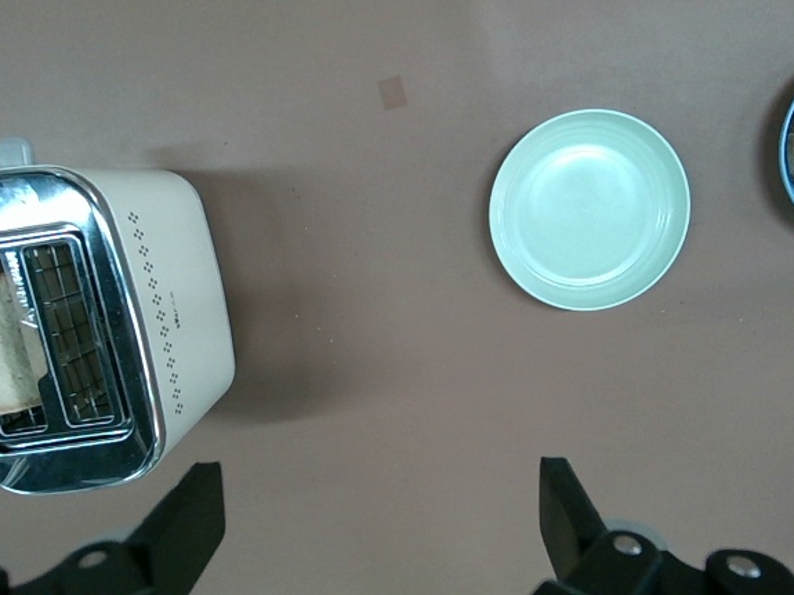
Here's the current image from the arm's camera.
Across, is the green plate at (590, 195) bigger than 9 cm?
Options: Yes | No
Yes
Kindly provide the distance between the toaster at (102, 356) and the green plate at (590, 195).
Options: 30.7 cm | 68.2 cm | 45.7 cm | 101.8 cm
45.7 cm
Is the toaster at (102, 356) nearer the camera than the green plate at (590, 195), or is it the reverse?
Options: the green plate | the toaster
the toaster
